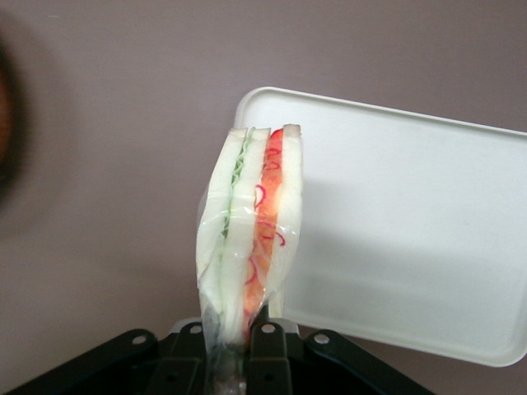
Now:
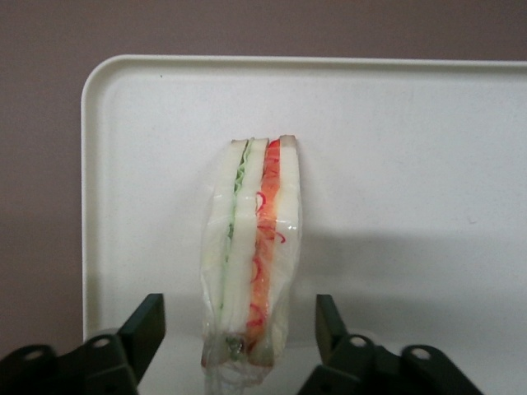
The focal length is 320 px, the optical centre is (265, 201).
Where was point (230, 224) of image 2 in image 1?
moved
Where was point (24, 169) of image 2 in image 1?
[187, 146]
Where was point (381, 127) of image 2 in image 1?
[421, 156]
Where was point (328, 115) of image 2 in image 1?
[389, 143]
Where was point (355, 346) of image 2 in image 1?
on the gripper
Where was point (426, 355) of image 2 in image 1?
on the gripper
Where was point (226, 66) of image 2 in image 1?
[330, 102]
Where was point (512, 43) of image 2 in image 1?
[513, 117]
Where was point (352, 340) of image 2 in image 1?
on the gripper
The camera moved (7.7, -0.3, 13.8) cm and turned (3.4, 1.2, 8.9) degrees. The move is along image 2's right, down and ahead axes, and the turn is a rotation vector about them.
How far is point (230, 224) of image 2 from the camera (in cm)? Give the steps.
Same point in image 1: it moved, so can't triangulate
Estimated depth ~ 17.2 cm
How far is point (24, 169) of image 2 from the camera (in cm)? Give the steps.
Same point in image 1: (187, 146)
Lens distortion: small
With the camera's turn undone = (187, 146) rotated by (-3.4, -1.2, -8.9) degrees = (174, 178)
Shift in x = 174 - 24 = 150 px
Pixels from centre = 174 - 265 = -91 px
Depth = (focal length * move right - pixels from centre * move ahead) / shift = (320 * 7.7 - (-91) * 13.8) / 150 = (2464 - (-1255.8)) / 150 = 3719.8 / 150 = 24.8 cm
